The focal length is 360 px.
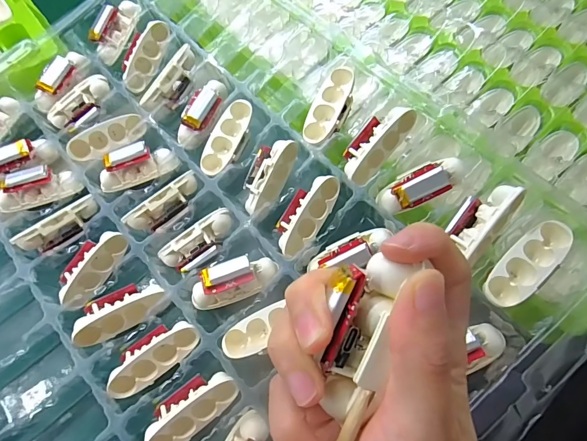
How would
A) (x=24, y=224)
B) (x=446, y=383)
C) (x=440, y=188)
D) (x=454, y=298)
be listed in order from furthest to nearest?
1. (x=24, y=224)
2. (x=440, y=188)
3. (x=454, y=298)
4. (x=446, y=383)

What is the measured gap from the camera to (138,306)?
0.849 ft

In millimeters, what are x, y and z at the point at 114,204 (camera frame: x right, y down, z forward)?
(-138, -12, 277)

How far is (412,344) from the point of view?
10.7cm

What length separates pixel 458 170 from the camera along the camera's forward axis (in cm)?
24.3

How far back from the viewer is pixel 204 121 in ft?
0.966

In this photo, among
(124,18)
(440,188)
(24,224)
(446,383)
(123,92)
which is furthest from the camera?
(124,18)

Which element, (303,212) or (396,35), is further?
(396,35)

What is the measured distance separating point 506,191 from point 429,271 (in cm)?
14.9

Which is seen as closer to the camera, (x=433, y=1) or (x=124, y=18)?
(x=124, y=18)

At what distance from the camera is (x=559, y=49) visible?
1.106 feet

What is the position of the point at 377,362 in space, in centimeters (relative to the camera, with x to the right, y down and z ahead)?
(2.7, 4.5, 11.5)

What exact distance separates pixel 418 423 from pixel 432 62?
1.090ft

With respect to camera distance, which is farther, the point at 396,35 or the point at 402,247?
the point at 396,35

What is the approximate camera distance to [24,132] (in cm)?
32.7

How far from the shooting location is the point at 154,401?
0.781 feet

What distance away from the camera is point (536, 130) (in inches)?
12.55

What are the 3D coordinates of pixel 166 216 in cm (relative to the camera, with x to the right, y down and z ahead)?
(-9.8, -0.3, 27.9)

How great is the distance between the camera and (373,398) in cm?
11.9

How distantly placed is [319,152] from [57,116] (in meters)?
0.245

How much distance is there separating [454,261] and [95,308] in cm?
23.6

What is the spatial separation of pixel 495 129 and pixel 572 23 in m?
0.156

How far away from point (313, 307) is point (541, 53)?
38.3 centimetres
